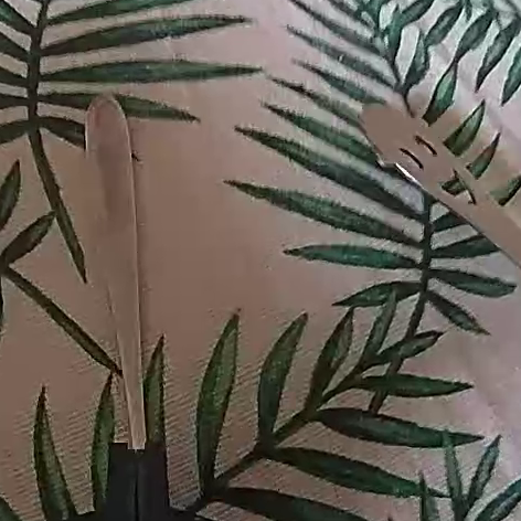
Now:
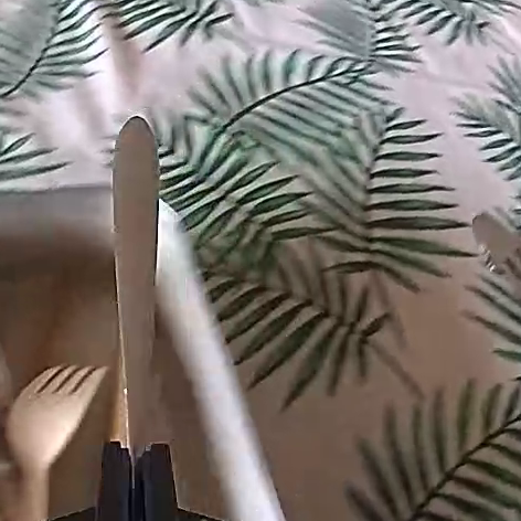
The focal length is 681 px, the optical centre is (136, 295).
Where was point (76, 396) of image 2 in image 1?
out of view
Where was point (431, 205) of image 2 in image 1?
out of view
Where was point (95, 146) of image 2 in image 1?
out of view
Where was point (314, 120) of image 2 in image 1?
out of view
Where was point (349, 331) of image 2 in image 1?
out of view
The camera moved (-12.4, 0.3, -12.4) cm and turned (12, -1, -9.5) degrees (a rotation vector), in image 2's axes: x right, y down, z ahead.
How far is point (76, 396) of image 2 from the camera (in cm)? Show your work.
Match in image 1: out of view, so can't triangulate
Estimated depth ≈ 21.5 cm
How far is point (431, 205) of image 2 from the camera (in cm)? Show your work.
Match in image 1: out of view, so can't triangulate
Estimated depth ≈ 31.6 cm
